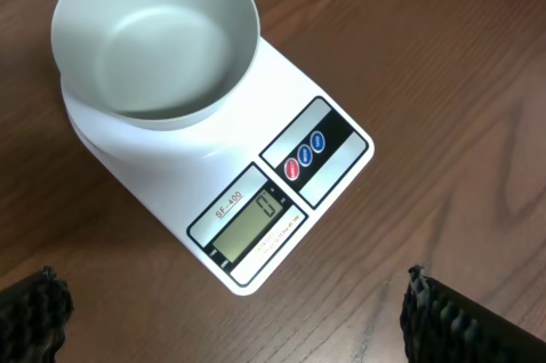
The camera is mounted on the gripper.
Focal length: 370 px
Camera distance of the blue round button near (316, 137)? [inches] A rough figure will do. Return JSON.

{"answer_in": 11}

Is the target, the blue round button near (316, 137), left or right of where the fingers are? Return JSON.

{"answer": "right"}

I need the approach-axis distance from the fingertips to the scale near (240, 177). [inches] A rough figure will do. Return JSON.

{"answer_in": 6}

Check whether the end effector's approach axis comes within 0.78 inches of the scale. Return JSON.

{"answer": false}

